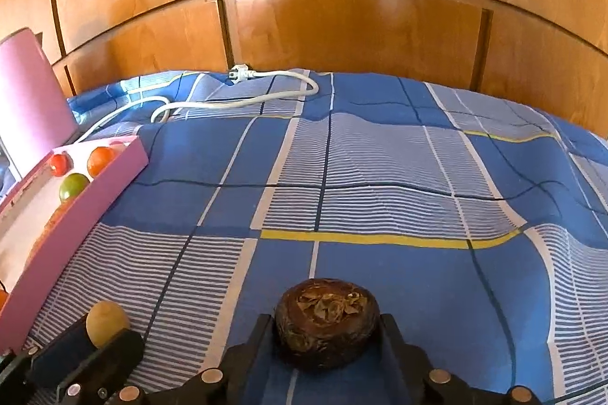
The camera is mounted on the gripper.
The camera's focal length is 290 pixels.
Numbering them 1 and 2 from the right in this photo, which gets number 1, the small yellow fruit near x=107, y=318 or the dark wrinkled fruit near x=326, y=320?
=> the dark wrinkled fruit
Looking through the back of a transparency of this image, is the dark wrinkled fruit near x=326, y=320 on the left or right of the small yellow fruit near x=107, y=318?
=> left
